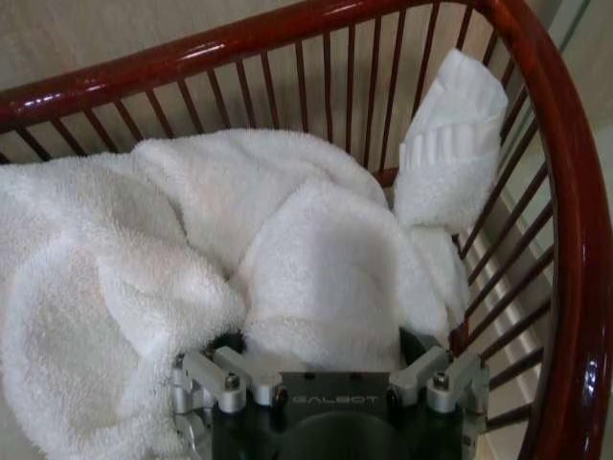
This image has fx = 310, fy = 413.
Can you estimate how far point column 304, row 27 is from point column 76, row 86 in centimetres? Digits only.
13.6
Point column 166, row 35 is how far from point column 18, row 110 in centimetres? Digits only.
9.2
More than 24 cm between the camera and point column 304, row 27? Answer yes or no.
No
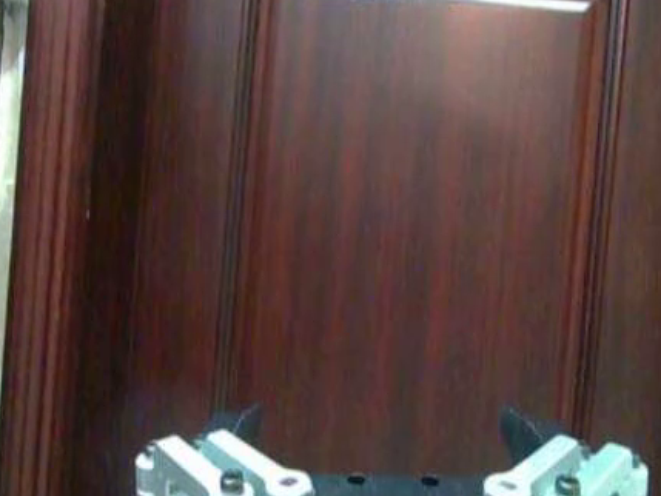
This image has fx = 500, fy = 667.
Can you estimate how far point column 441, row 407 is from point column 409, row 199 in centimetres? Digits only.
18.3
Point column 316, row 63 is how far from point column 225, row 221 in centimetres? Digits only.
17.7
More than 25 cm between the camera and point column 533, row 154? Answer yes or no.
Yes
